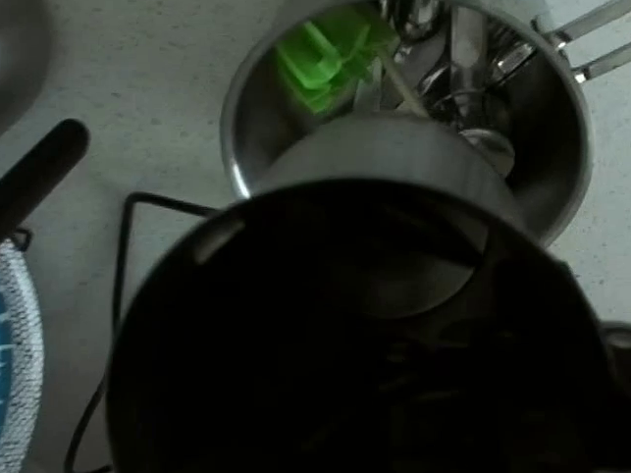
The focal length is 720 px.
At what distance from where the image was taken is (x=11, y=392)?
0.564 metres

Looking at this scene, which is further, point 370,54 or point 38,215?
point 38,215

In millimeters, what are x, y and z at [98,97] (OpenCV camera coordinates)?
(-132, -86, 460)

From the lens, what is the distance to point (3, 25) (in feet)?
1.290

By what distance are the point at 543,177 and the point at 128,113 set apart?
0.848 ft

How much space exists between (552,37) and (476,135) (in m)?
0.095

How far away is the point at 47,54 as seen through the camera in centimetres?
43.5

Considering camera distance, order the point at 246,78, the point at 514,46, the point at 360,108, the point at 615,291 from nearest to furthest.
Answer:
1. the point at 246,78
2. the point at 514,46
3. the point at 360,108
4. the point at 615,291

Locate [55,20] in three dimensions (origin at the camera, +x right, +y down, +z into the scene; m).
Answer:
(-0.146, -0.123, 0.427)

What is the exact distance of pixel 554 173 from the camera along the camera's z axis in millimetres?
353

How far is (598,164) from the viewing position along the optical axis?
433 millimetres

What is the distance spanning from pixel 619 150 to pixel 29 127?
37.3 centimetres

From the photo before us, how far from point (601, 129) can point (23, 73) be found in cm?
33.3

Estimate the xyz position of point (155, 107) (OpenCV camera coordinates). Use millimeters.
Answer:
(-97, -80, 457)

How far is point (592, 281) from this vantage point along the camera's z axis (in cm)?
49.8

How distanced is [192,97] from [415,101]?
14.4cm

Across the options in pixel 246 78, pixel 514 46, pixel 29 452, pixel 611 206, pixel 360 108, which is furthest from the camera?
pixel 29 452

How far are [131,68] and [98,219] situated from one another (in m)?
0.133

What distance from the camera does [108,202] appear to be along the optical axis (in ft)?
1.700

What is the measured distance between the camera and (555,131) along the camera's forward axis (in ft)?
1.160

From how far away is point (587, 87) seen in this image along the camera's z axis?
1.312 ft

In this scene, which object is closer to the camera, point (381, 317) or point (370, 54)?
point (381, 317)

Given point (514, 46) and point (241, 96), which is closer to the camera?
point (241, 96)
